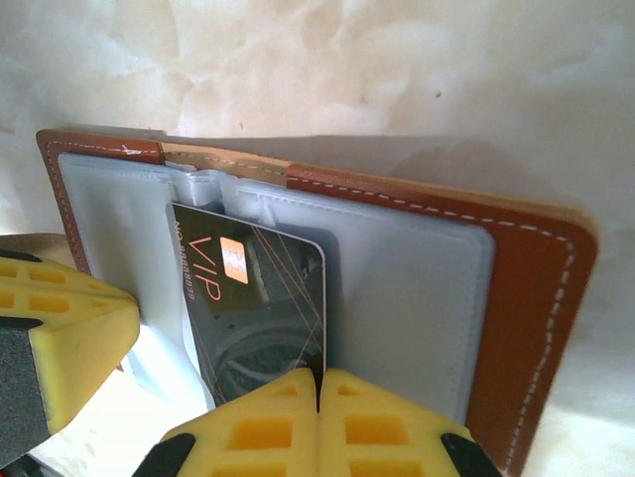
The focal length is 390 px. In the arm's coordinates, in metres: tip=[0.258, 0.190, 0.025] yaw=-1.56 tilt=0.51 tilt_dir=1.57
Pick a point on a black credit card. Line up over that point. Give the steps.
Black credit card: at (249, 298)
Going straight down, the gripper lands at: (339, 363)
Error right in the picture ≈ -0.024 m
Error up in the picture ≈ 0.014 m
Picture right, in the arm's axes = (cos(yaw), sin(yaw)) = (cos(-1.56), sin(-1.56)) = (0.011, -1.000)
Picture up, in the arm's axes = (-sin(yaw), cos(yaw)) = (1.000, 0.011)
Move = error right × picture right + error up × picture up = -0.024 × (0.011, -1.000) + 0.014 × (1.000, 0.011) = (0.014, 0.024) m
Target = tip + move = (0.258, 0.190) + (0.014, 0.024) = (0.272, 0.214) m
Length of the move = √(0.014² + 0.024²) = 0.028 m
Lined up before moving (within 0.02 m)? 0.028 ≥ 0.02, so no
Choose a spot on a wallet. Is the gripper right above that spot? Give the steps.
Wallet: at (536, 288)
Going straight down, the gripper lands at: (339, 363)
Error right in the picture ≈ 0.039 m
Error up in the picture ≈ 0.034 m
Picture right, in the arm's axes = (cos(yaw), sin(yaw)) = (cos(-1.56), sin(-1.56)) = (0.011, -1.000)
Picture up, in the arm's axes = (-sin(yaw), cos(yaw)) = (1.000, 0.011)
Move = error right × picture right + error up × picture up = 0.039 × (0.011, -1.000) + 0.034 × (1.000, 0.011) = (0.034, -0.039) m
Target = tip + move = (0.258, 0.190) + (0.034, -0.039) = (0.292, 0.151) m
Length of the move = √(0.034² + (-0.039)²) = 0.052 m
Lined up (within 0.02 m)? 0.052 ≥ 0.02, so no
